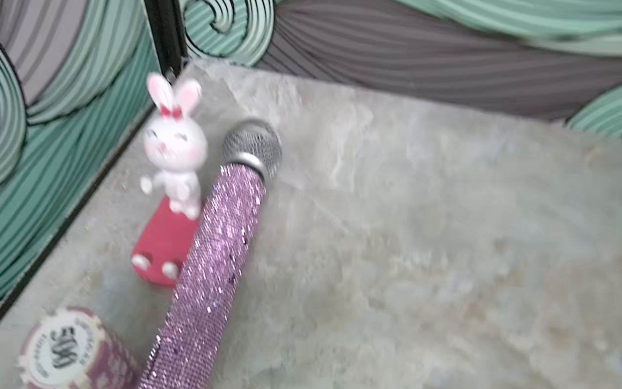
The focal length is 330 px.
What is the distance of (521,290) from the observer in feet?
0.873

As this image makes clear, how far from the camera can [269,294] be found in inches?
9.27

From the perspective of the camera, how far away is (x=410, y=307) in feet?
0.804

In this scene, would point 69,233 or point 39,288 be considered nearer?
point 39,288

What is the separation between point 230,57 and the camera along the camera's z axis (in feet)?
1.386

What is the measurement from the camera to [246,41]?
1.338ft

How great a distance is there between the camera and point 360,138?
0.353m

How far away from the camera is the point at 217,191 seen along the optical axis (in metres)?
0.239

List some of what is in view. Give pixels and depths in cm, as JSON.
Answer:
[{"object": "bunny figurine", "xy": [173, 156], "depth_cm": 21.2}, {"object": "rhinestone microphone", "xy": [201, 295], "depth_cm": 19.4}]

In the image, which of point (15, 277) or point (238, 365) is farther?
point (15, 277)

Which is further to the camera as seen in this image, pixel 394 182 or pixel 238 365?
pixel 394 182

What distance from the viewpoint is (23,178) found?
0.246 meters

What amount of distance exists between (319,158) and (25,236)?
0.925 feet

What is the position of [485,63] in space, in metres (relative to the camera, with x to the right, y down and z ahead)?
(0.165, -0.117, 0.385)

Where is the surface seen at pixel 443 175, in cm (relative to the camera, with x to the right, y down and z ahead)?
(11.4, -1.3, 33.1)

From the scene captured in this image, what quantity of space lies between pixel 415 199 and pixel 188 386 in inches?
9.05

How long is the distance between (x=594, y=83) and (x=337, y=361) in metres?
0.355

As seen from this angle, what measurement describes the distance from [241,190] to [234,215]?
0.066ft
